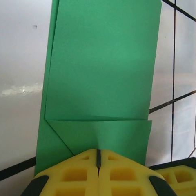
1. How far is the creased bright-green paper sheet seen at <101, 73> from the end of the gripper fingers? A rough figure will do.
49 millimetres
